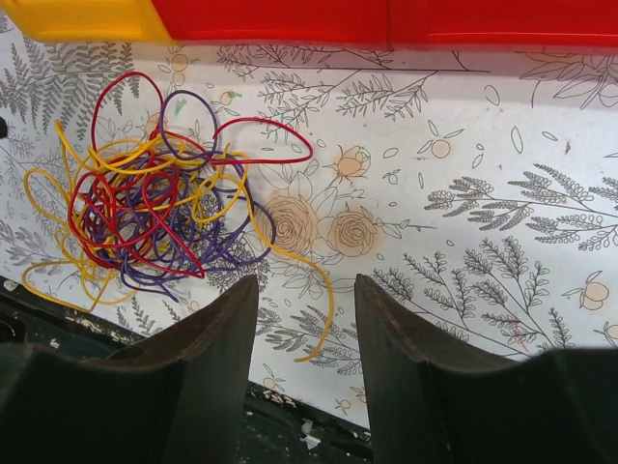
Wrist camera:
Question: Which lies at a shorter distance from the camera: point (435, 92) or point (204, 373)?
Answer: point (204, 373)

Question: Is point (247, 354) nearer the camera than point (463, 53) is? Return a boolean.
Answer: True

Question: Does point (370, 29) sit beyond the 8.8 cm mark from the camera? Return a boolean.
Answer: True

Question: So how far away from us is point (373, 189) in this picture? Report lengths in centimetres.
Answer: 21

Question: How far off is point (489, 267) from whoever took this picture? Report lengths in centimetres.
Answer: 19

